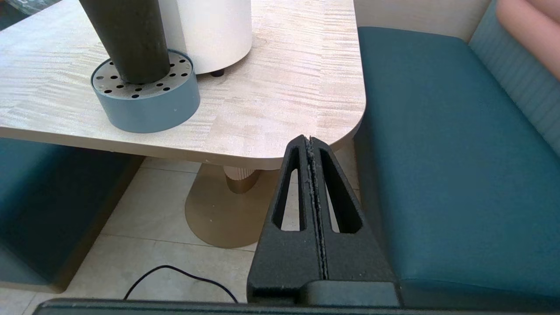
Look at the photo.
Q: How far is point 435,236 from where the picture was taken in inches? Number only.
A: 20.4
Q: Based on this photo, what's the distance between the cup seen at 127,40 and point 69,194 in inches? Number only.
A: 27.5
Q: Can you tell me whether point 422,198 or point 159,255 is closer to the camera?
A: point 422,198
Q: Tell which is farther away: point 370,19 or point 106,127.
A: point 370,19
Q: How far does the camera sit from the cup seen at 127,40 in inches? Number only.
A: 11.5
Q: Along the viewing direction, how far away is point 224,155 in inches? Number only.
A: 12.4
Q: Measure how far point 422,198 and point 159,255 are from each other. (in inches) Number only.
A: 31.6
